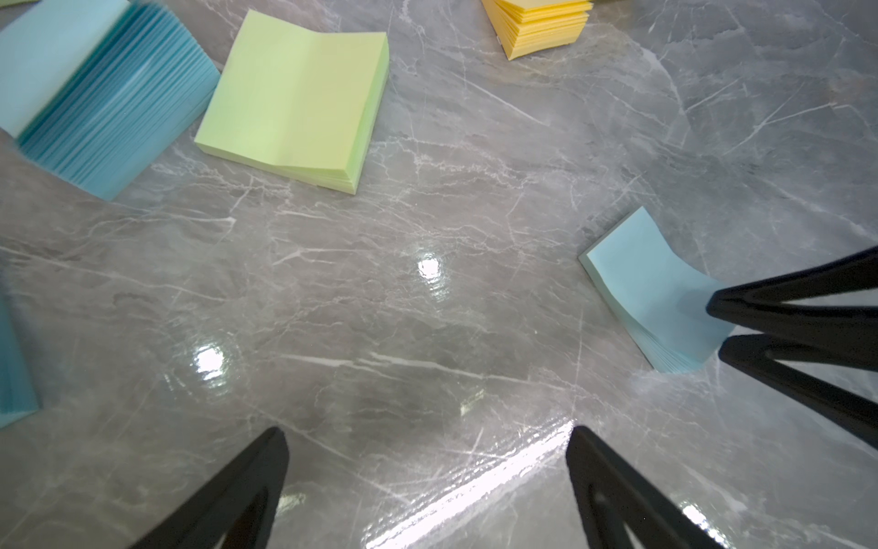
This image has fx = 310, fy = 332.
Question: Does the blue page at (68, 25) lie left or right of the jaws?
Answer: left

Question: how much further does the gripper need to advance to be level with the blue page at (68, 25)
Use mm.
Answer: about 110 mm

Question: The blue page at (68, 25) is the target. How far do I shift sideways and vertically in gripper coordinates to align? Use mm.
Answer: 165 mm to the left, 118 mm up

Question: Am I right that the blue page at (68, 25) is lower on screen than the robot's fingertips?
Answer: no

